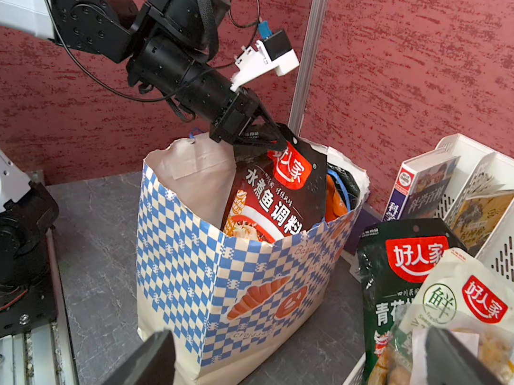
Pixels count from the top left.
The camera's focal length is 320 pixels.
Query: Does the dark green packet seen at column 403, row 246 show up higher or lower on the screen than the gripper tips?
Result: The dark green packet seen at column 403, row 246 is higher in the image.
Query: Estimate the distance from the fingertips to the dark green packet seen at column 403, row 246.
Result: Something like 39.2cm.
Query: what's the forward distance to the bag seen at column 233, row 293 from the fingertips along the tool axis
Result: Something like 16.7cm.
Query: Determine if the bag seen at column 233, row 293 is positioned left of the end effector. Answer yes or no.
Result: yes
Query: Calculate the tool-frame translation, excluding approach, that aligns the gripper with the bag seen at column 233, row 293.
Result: Move the gripper 6.4cm left and 15.6cm down.
